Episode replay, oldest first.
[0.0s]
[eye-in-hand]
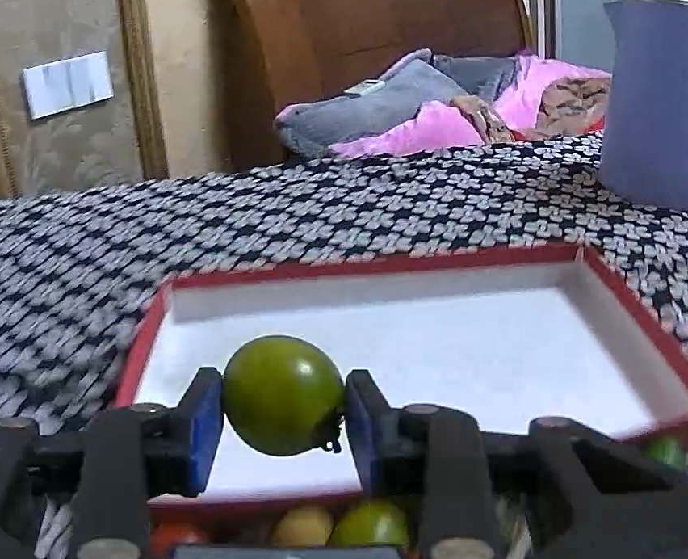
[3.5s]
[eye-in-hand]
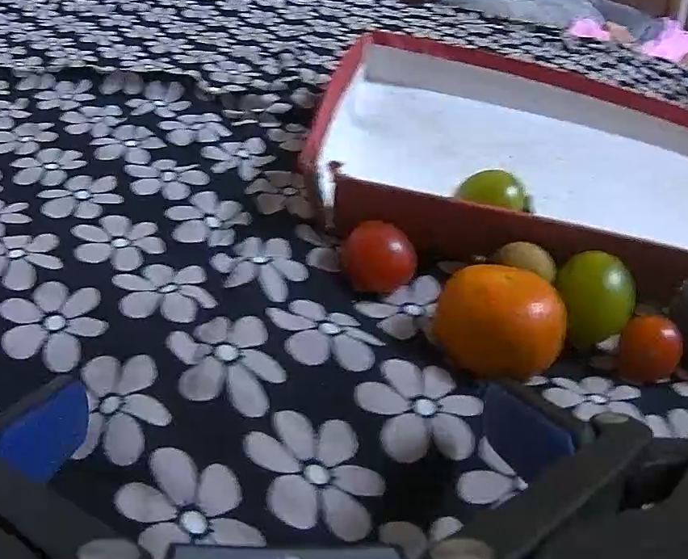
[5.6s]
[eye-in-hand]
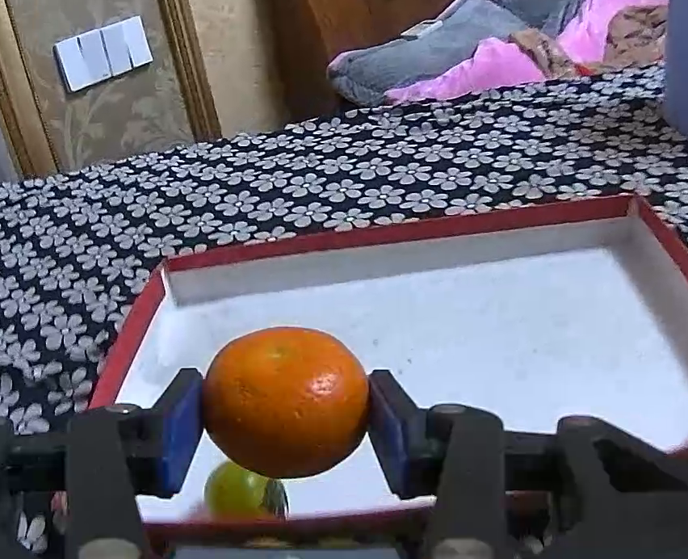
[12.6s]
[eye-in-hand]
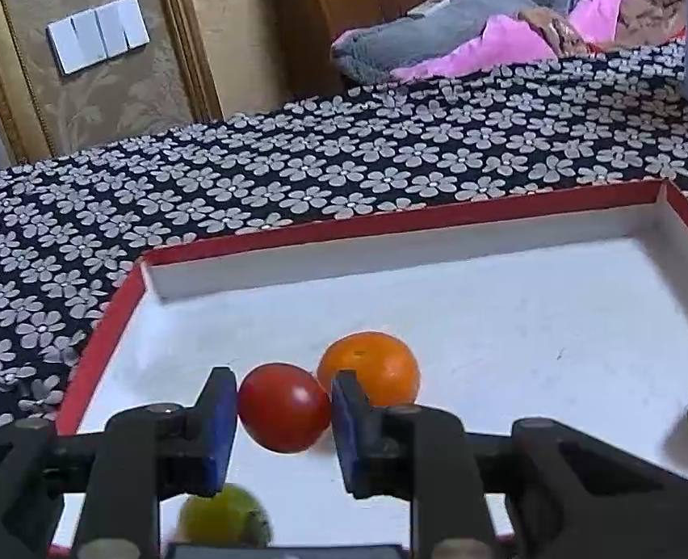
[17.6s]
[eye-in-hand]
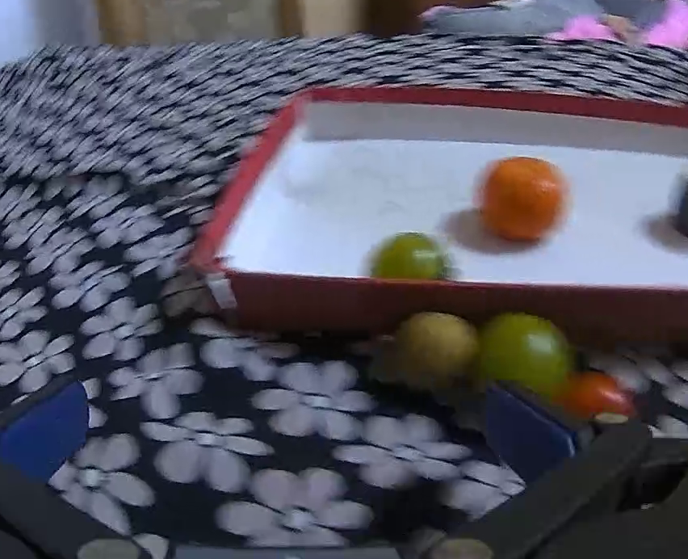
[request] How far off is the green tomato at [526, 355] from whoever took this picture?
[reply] Roughly 0.184 m
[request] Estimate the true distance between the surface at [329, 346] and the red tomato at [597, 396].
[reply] Roughly 0.101 m
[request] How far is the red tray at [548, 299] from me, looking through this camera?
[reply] Roughly 0.202 m
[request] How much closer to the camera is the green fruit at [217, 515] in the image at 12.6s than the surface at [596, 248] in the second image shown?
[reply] 0.031 m
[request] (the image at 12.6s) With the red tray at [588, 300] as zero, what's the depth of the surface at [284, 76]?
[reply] Roughly 0.960 m
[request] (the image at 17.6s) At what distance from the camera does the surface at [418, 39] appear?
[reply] Roughly 0.644 m
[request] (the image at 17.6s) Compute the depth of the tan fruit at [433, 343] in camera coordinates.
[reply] Roughly 0.197 m
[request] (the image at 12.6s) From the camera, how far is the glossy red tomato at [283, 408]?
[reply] Roughly 0.139 m
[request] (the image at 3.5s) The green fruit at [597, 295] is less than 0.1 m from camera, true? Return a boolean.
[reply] False
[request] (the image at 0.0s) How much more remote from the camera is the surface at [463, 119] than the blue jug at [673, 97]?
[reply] Roughly 0.629 m
